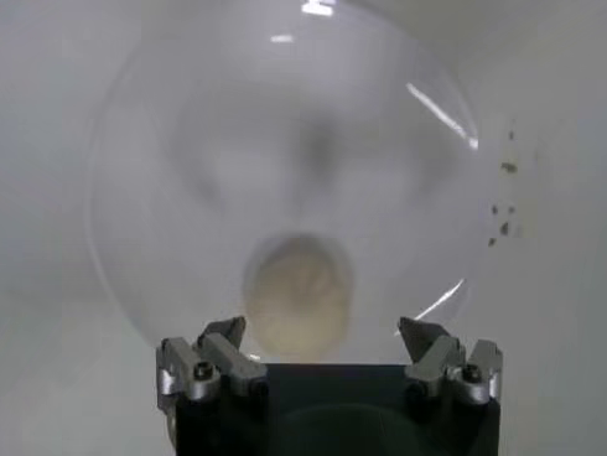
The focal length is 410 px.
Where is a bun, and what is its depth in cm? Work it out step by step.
Pixel: (296, 295)
Endpoints: (242, 294), (351, 299)
Apparent size = √((351 - 242)² + (299 - 294)²) = 109 px
Real size ≈ 8.9 cm
Depth = focal length · real size / apparent size = 410 · 8.9 / 109 = 33.5 cm
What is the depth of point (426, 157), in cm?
34.8
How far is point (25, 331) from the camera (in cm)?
30.1
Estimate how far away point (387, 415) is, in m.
0.134
